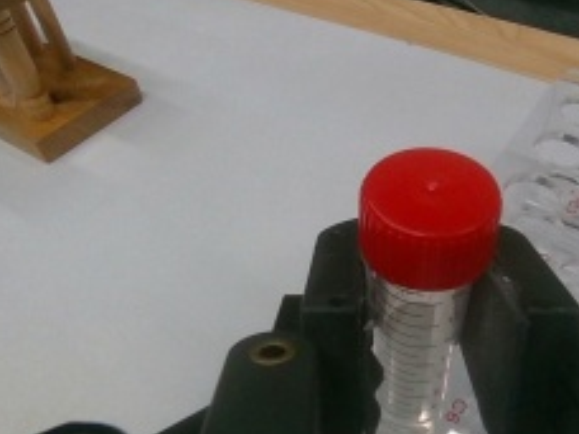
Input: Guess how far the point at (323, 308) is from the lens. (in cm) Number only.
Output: 7.4
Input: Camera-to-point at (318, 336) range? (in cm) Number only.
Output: 7.5
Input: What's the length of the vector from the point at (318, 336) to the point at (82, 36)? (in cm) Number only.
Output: 38.7
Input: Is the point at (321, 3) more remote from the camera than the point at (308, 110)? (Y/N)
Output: Y
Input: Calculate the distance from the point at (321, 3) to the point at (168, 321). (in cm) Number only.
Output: 31.8
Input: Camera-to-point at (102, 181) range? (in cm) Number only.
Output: 29.3
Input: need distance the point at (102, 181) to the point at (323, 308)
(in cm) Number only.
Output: 24.2
